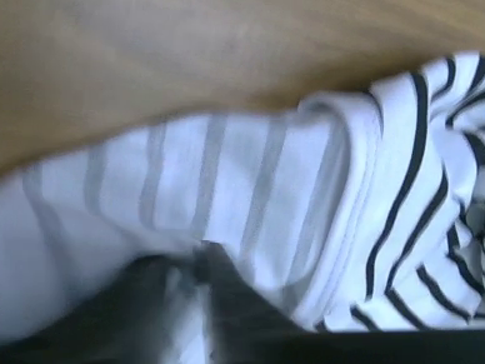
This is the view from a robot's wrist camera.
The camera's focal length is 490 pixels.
If the next step is backing off from the black strip @ (420, 86), which way, right or left in the camera image, should the gripper head? left
To get the black strip @ (420, 86) farther from the gripper, should someone slide it left or right in the camera image? right
